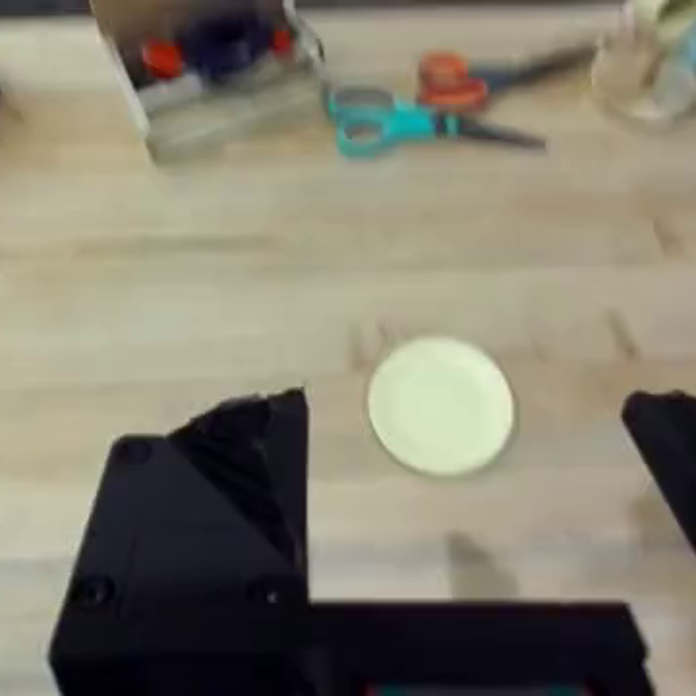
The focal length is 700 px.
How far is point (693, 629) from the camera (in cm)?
50.8
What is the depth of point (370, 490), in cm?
54.5
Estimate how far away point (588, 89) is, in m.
0.70
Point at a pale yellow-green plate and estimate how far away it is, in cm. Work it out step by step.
Pixel: (439, 399)
Edges: (368, 406), (513, 406)
Span in the image = 513 - 368 = 145 px
Real span ~ 11.6 cm
Depth = focal length * real span / span in the image = 700 * 11.6 / 145 = 56.0 cm
